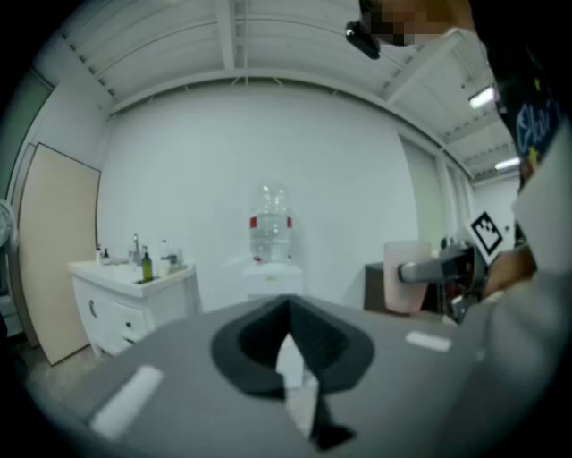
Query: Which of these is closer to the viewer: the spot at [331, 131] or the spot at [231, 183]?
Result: The spot at [231, 183], by the look of it.
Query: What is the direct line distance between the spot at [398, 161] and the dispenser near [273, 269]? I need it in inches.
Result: Roughly 73.2 inches.
